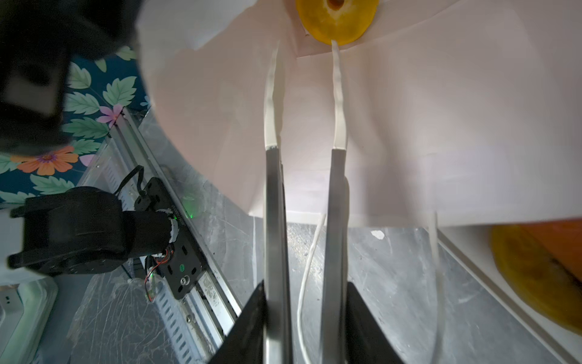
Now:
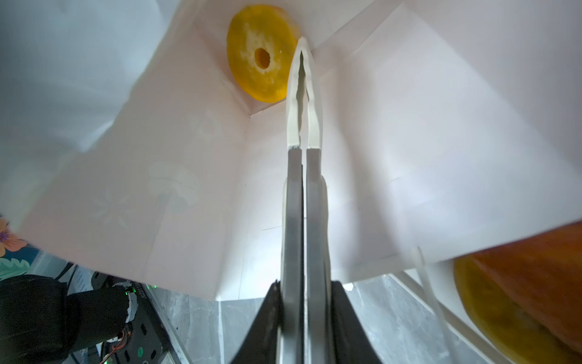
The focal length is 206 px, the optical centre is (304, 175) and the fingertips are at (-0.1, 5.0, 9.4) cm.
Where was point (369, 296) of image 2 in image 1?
[400, 244]
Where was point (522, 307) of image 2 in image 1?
[563, 263]
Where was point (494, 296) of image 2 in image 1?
[532, 252]
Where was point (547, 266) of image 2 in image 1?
out of view
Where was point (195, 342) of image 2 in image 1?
[230, 266]
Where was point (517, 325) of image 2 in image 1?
[549, 278]
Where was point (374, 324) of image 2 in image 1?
[400, 268]
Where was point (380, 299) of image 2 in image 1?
[409, 249]
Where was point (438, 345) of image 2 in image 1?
[458, 292]
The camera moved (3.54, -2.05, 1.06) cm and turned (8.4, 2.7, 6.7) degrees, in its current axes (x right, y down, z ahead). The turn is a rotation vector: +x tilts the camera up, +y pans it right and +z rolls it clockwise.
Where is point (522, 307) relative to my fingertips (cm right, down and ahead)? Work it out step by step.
In image 1: (563, 263)
Lens distortion: small
Corrected for the turn = (563, 263) rotated by (-8.4, -2.7, -6.7) degrees = (564, 263)
Shift in y = 263 − 307 = -44 px
Pixels from centre = 263 − 175 = 88 px
Depth = (focal length × move down − pixels from centre × move ahead) ÷ shift = (206 × (-2.05) − 88 × 1.06) ÷ (-44) = (-422.3 − 93.28) ÷ (-44) = -515.58 ÷ (-44) = 11.7 cm
Right of the camera ≈ 12.5 cm
Down from the camera ≈ 7.1 cm
From the fingertips = (right, down, depth) − fingertips = (12.5, 7.1, 11.7) − (-0.1, 5.0, 9.4) = (12.6, 2.1, 2.3) cm
If I closed now, would that point be between the fingertips? no
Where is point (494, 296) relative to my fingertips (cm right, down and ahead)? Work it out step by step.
In image 1: (532, 252)
Lens distortion: small
Corrected for the turn = (532, 252) rotated by (-8.4, -2.7, -6.7) degrees = (532, 256)
Shift in y = 256 − 296 = -40 px
Pixels from centre = 256 − 175 = 81 px
Depth = (focal length × move down − pixels from centre × move ahead) ÷ shift = (206 × (-2.05) − 81 × 1.06) ÷ (-40) = (-422.3 − 85.86) ÷ (-40) = -508.16 ÷ (-40) = 12.7 cm
Right of the camera ≈ 11.8 cm
Down from the camera ≈ 7.0 cm
From the fingertips = (right, down, depth) − fingertips = (11.8, 7.0, 12.7) − (-0.1, 5.0, 9.4) = (11.9, 2.0, 3.3) cm
If I closed now, would that point be between the fingertips? no
